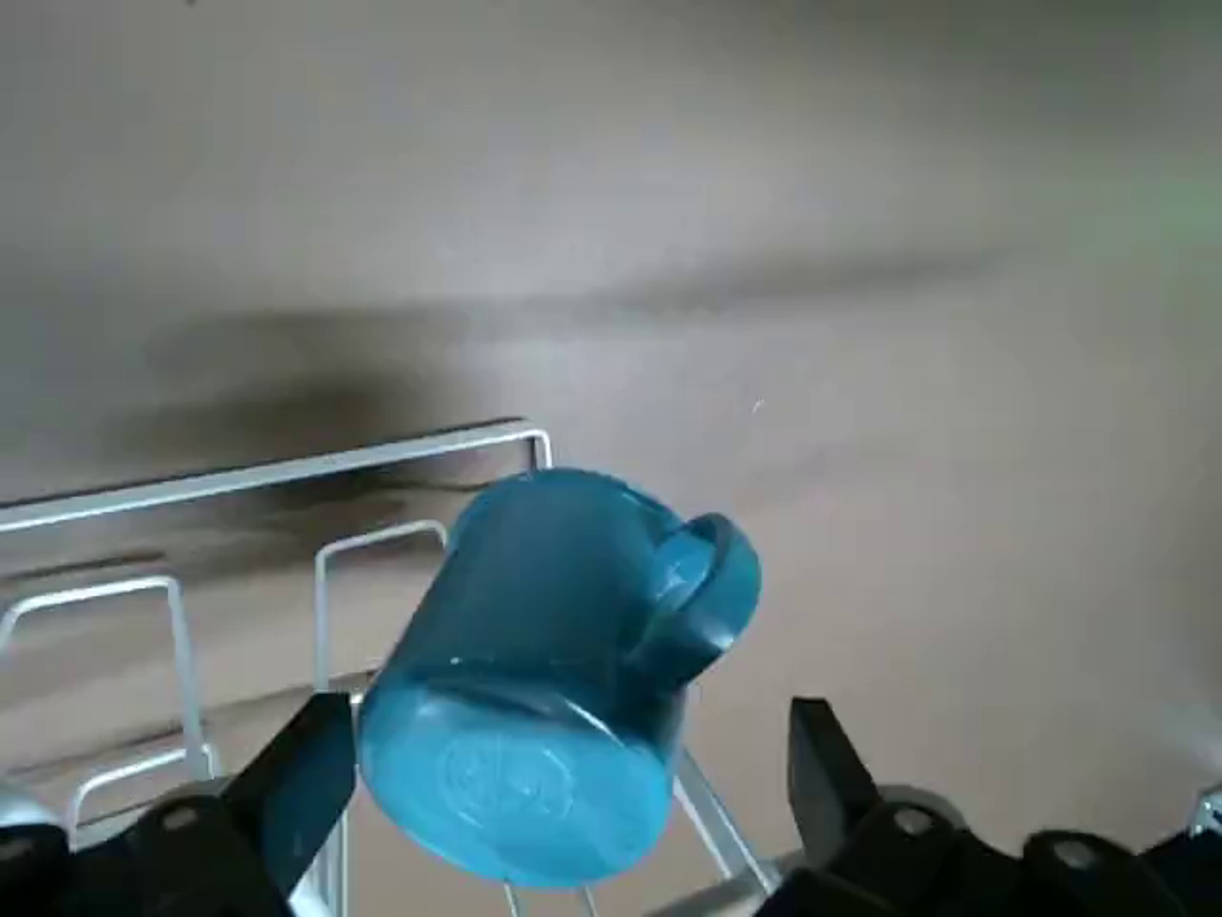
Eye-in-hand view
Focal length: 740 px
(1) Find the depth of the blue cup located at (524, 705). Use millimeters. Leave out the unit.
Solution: 133
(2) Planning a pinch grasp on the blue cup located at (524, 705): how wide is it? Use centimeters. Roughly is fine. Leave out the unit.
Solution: 6
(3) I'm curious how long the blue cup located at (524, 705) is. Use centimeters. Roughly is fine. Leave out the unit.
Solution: 9
